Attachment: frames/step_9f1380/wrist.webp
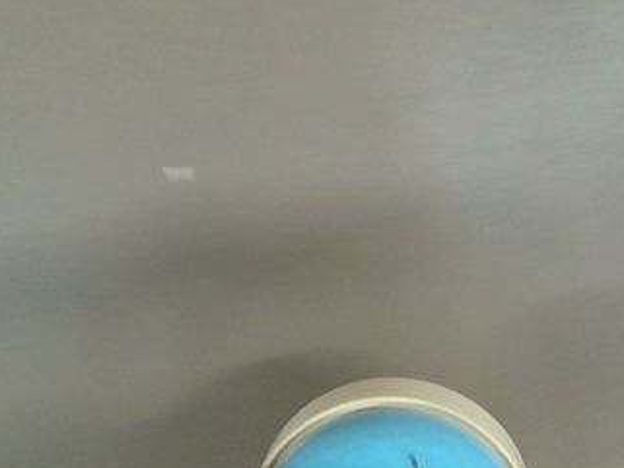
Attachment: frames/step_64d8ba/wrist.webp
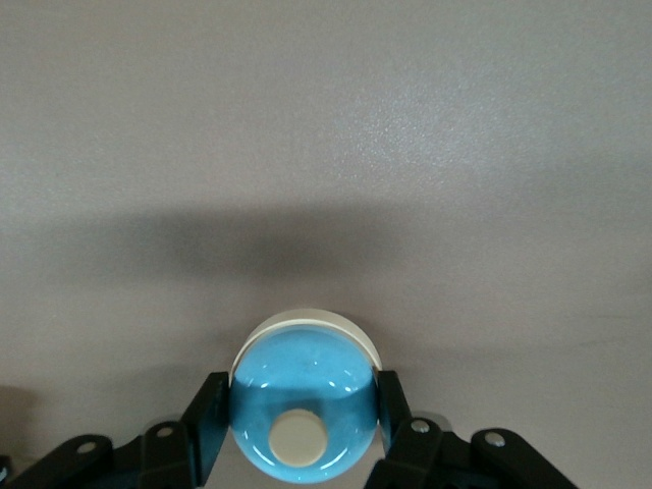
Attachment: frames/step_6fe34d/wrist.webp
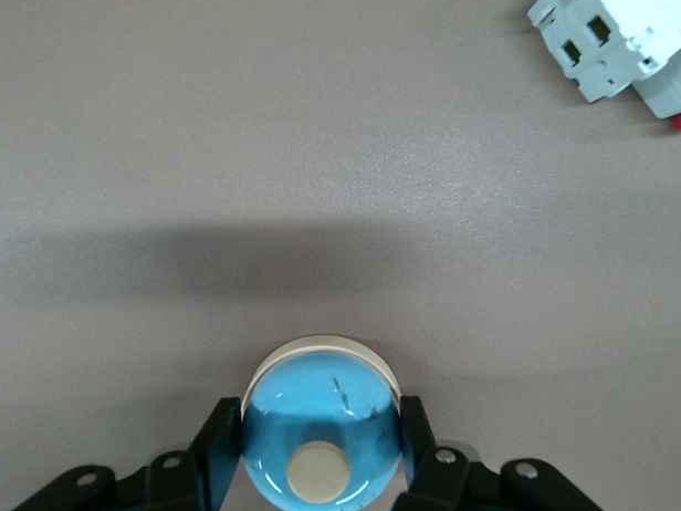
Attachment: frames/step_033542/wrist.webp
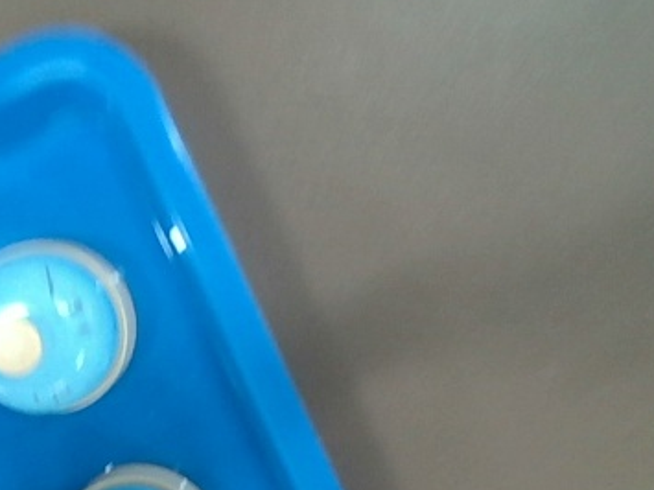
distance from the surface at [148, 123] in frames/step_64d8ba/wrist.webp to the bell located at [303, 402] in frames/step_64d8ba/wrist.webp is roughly 12.2 cm
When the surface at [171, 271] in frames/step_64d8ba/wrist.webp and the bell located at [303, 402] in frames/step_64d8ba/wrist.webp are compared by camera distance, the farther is the surface at [171, 271] in frames/step_64d8ba/wrist.webp.
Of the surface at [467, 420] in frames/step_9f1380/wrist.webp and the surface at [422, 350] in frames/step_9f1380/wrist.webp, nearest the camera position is the surface at [467, 420] in frames/step_9f1380/wrist.webp.
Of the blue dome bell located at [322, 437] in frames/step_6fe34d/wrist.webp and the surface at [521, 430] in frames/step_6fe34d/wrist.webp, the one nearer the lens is the blue dome bell located at [322, 437] in frames/step_6fe34d/wrist.webp.
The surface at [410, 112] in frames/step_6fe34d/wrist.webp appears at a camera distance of 16.2 cm.
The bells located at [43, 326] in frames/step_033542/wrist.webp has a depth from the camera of 23.1 cm.
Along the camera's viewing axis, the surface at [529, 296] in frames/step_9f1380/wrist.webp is 25.5 cm out.
